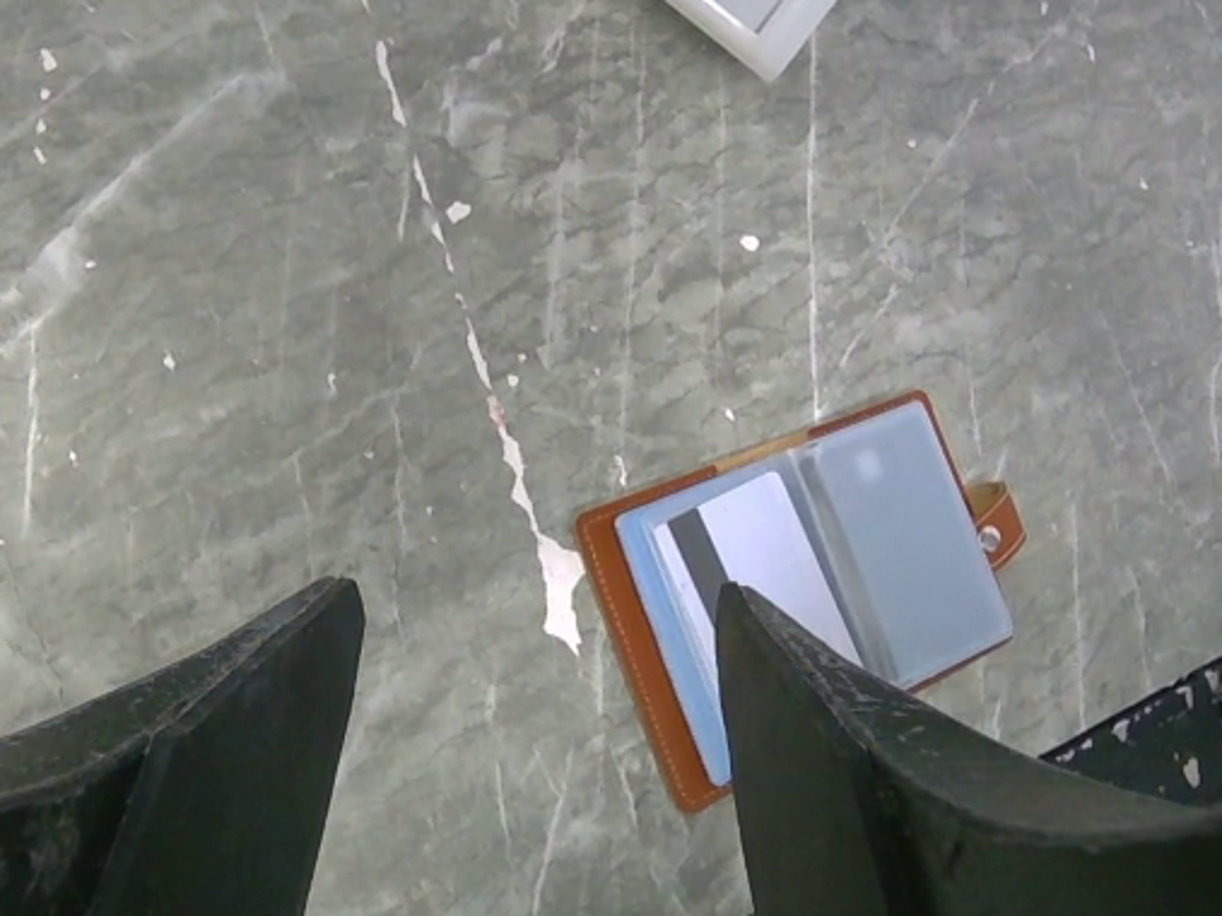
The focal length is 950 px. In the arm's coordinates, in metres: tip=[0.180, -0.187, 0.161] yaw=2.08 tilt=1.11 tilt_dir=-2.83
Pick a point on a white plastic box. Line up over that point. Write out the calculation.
White plastic box: pixel (755, 3)
Going straight down, the gripper lands at: (398, 645)
Gap right in the picture ~ 0.115 m
Gap up in the picture ~ 0.234 m
Picture right, in the arm's axes = (cos(yaw), sin(yaw)) = (cos(2.08), sin(2.08)) = (-0.487, 0.873)
Picture up, in the arm's axes = (-sin(yaw), cos(yaw)) = (-0.873, -0.487)
Move = gap right * picture right + gap up * picture up = 0.115 * (-0.487, 0.873) + 0.234 * (-0.873, -0.487) = (-0.260, -0.014) m
Target = tip + move = (0.180, -0.187) + (-0.260, -0.014) = (-0.080, -0.201) m
Distance to move = sqrt((-0.260)**2 + (-0.014)**2) = 0.260 m
Already lined up (within 0.02 m)? 0.260 >= 0.02, so no
